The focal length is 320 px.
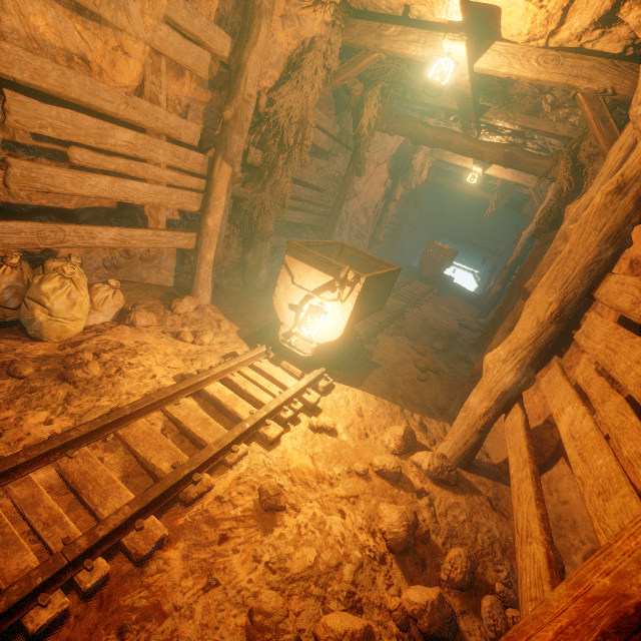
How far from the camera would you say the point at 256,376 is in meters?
3.61

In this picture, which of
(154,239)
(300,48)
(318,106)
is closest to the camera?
(154,239)

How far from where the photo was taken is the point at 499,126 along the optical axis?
6262 mm

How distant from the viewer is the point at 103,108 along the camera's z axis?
2.99 m

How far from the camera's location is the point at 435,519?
2.80 m

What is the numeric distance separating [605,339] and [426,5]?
14.3 feet

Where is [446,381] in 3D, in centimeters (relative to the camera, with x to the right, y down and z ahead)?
(214, 103, 546)

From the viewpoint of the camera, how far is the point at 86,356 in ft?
9.60

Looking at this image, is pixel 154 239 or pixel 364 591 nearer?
pixel 364 591

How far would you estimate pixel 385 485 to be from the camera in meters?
2.98

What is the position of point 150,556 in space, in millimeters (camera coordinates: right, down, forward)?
(-990, 1376, 1869)

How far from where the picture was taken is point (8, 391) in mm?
2412

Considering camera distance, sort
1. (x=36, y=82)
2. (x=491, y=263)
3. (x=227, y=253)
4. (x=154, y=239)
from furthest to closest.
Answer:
(x=491, y=263), (x=227, y=253), (x=154, y=239), (x=36, y=82)

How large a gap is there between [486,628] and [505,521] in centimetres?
94

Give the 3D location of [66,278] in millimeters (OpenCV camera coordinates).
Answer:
(-2460, -403, 3105)

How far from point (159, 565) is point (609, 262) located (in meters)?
3.83

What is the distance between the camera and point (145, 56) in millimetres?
3143

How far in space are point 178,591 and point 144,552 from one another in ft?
0.93

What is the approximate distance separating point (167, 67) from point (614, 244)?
4.67 m

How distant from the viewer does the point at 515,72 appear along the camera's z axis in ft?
12.3

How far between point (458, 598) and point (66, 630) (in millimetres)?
2412

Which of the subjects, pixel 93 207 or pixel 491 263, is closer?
pixel 93 207

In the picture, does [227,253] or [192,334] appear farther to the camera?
[227,253]
